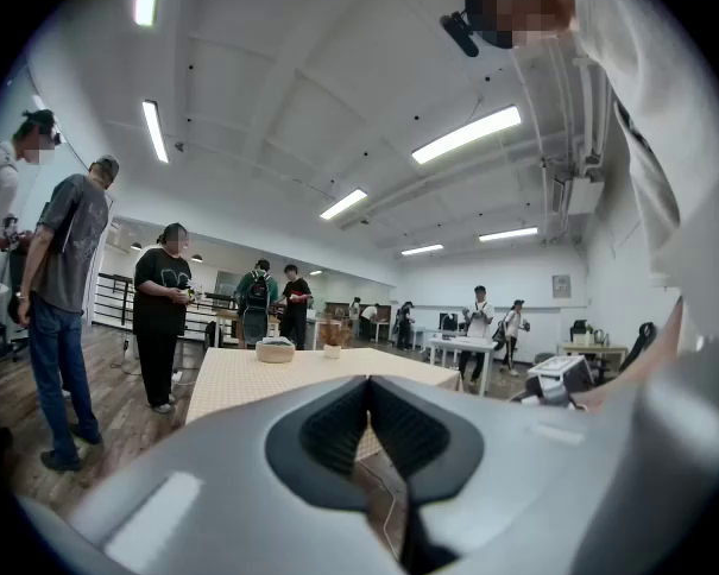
Depth reading at point (x=283, y=239), in cm?
I'd say 387 cm.

From this vantage point, how far off is point (x=357, y=277), in cm?
Maybe 527 cm.

What depth would a depth sensor at the camera report for point (x=456, y=171), in cm?
It's roughly 250 cm from the lens.

Straight-line distance, point (x=283, y=239) to point (x=401, y=158), in cm?
295 cm

Please give distance of point (x=456, y=171) from point (x=434, y=140). Answer in cm.
Roughly 142 cm.

Please determine how far apart point (x=271, y=216) and point (x=265, y=152) are. Answer in cm.
About 138 cm.

I'd like to know which is nearer the camera: point (x=401, y=158) or point (x=434, y=140).
Point (x=434, y=140) is closest.

Is point (x=271, y=216) or is point (x=265, y=152) the farther one from the camera?
Point (x=271, y=216) is the more distant one.

